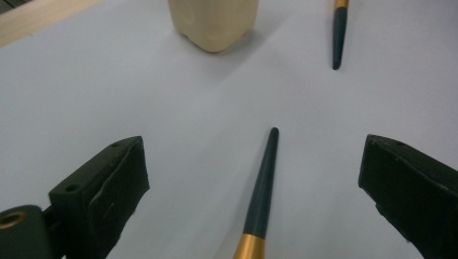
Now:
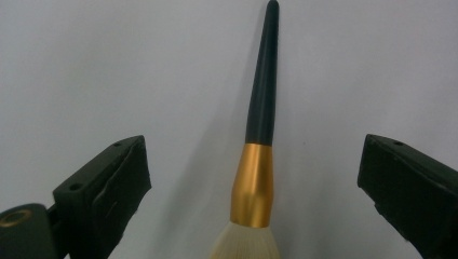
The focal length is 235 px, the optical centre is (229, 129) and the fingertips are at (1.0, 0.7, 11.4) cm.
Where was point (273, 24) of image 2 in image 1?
[274, 143]
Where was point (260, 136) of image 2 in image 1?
[256, 228]
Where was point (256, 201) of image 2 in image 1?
out of view
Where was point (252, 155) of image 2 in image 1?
[247, 245]
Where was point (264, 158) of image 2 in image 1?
[257, 249]
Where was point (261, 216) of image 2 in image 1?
out of view
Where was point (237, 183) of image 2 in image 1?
out of view
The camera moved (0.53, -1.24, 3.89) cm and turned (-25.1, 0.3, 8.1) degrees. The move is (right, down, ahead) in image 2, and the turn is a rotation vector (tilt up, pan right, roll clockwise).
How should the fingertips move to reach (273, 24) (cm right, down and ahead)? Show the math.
In image 1: (274, 143)
Lens distortion: small
With the camera's turn undone = (274, 143) rotated by (25.1, -0.3, -8.1) degrees = (270, 29)
Disparity in y = 29 - 24 = 5 px, too small to triangulate
Depth by eye ≈ 15.6 cm
Right of the camera ≈ 3.0 cm
Down from the camera ≈ -7.1 cm
From the fingertips = (right, down, depth) - fingertips = (3.0, -7.1, 15.6) - (1.0, 0.7, 11.4) = (2.0, -7.8, 4.2) cm
Between the fingers? no
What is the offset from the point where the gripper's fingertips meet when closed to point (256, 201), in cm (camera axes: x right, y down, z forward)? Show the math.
In image 1: out of view, so can't triangulate
Depth by eye ≈ 12.8 cm
Right of the camera = (x - centre x) * depth / focal length = (256 - 229) * 12.8 / 235 = 1.5 cm
Down from the camera = (y - centre y) * depth / focal length = (201 - 129) * 12.8 / 235 = 3.9 cm
From the fingertips = (right, down, depth) - fingertips = (1.5, 3.9, 12.8) - (1.0, 0.7, 11.4) = (0.5, 3.2, 1.4) cm
Between the fingers? no
